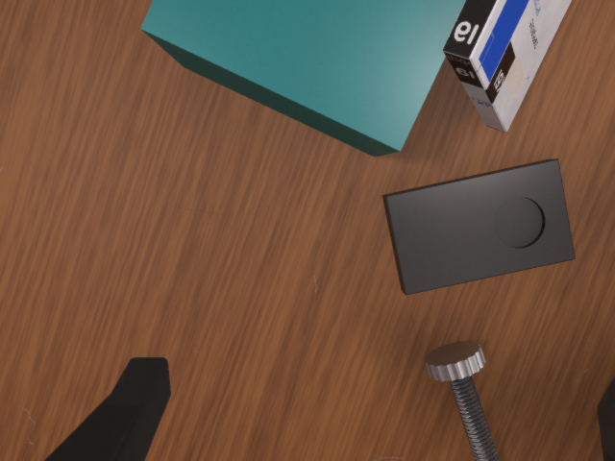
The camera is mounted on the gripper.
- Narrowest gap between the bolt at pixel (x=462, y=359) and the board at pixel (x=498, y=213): 3 cm
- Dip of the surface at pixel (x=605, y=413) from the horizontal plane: 84 degrees
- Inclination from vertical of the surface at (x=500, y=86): 29 degrees
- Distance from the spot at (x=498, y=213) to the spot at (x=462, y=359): 6 cm
